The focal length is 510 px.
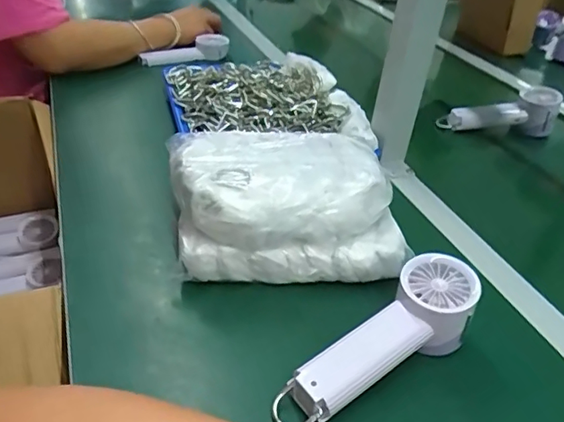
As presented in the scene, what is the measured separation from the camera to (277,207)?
441 millimetres

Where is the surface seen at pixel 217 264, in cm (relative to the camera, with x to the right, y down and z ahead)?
(-5.8, 4.8, 45.7)

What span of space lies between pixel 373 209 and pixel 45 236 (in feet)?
2.00

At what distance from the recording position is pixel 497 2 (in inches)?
43.79

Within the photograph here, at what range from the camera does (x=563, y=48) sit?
1139 mm

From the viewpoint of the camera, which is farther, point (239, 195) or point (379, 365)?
point (239, 195)

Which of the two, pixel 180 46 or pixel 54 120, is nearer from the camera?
pixel 54 120

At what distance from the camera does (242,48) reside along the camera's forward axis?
3.162 ft

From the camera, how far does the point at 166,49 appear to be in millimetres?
929

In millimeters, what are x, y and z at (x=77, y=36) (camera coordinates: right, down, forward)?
(-316, -270, 786)

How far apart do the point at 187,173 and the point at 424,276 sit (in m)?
0.23

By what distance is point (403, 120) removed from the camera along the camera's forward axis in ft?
2.16

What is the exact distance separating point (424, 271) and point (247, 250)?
0.508 feet

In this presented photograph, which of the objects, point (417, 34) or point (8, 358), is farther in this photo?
point (417, 34)

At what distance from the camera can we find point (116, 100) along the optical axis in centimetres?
78.8

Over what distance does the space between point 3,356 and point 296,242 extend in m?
0.29

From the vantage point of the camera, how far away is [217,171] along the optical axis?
0.47 metres

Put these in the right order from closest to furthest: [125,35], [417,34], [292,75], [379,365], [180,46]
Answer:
1. [379,365]
2. [417,34]
3. [292,75]
4. [125,35]
5. [180,46]

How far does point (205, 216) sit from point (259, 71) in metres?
0.39

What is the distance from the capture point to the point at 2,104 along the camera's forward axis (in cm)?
75.5

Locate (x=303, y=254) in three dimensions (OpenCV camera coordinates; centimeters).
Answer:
(2.0, 4.0, 46.7)

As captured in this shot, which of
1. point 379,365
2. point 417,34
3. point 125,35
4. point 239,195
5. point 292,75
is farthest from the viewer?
point 125,35

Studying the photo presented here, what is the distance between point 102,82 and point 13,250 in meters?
0.31
